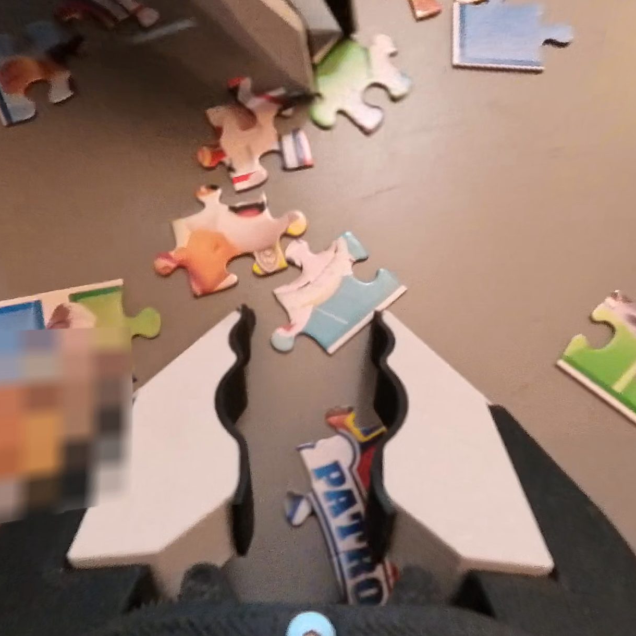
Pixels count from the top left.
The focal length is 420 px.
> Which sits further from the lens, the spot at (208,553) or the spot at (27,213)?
spot at (27,213)
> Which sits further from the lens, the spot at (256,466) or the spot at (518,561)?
spot at (256,466)
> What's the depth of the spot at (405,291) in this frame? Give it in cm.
16.0
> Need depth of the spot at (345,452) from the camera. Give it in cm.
14.3
